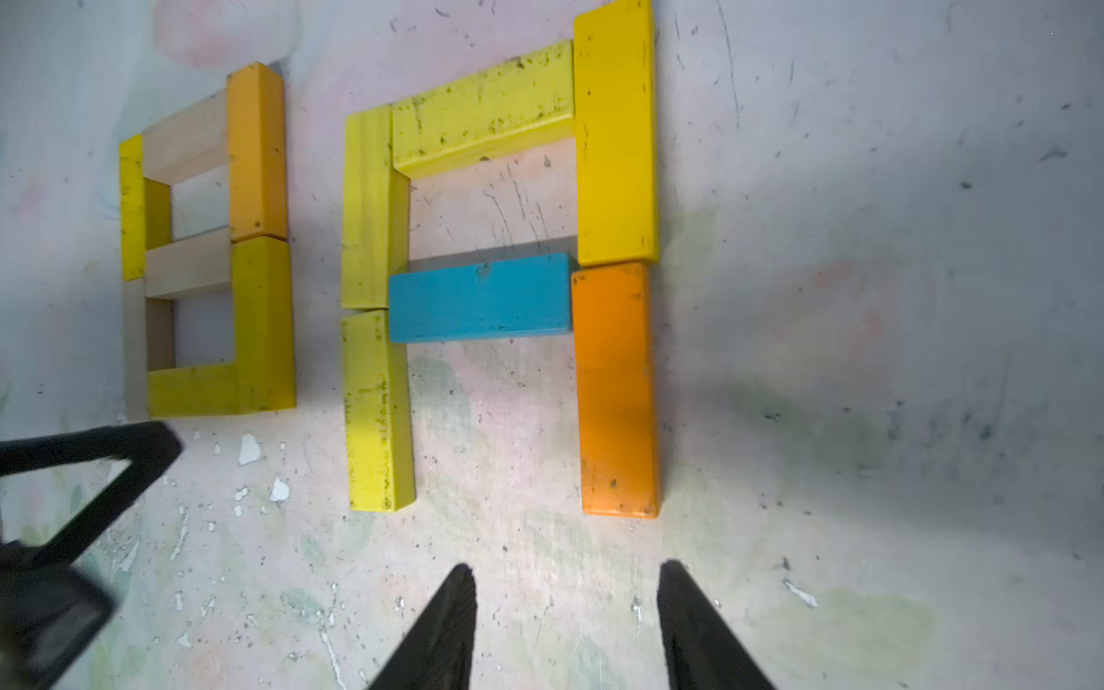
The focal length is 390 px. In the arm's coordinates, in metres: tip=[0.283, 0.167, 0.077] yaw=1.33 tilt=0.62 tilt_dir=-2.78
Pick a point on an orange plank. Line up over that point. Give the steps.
Orange plank: at (611, 300)
Going straight down, the gripper lands at: (614, 507)
Gap right in the picture: about -0.001 m
Gap up in the picture: about 0.073 m
Picture right, in the arm's axes = (cos(yaw), sin(yaw)) = (cos(1.33), sin(1.33)) = (0.238, 0.971)
Picture up, in the arm's axes = (-sin(yaw), cos(yaw)) = (-0.971, 0.238)
Move = gap right * picture right + gap up * picture up = -0.001 * (0.238, 0.971) + 0.073 * (-0.971, 0.238) = (-0.071, 0.016) m
Goal = tip + move = (0.283, 0.167) + (-0.071, 0.016) = (0.212, 0.183) m
Distance to move = sqrt((-0.071)^2 + 0.016^2) = 0.073 m
Lined up already (within 0.02 m)? 0.073 >= 0.02, so no
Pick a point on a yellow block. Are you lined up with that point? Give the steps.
Yellow block: at (500, 111)
Going straight down, the gripper lands at: (614, 507)
Gap right in the picture: about -0.050 m
Gap up in the picture: about 0.153 m
Picture right, in the arm's axes = (cos(yaw), sin(yaw)) = (cos(1.33), sin(1.33)) = (0.238, 0.971)
Picture up, in the arm's axes = (-sin(yaw), cos(yaw)) = (-0.971, 0.238)
Move = gap right * picture right + gap up * picture up = -0.050 * (0.238, 0.971) + 0.153 * (-0.971, 0.238) = (-0.160, -0.012) m
Goal = tip + move = (0.283, 0.167) + (-0.160, -0.012) = (0.123, 0.155) m
Distance to move = sqrt((-0.160)^2 + (-0.012)^2) = 0.160 m
Lined up (within 0.02 m)? 0.160 >= 0.02, so no
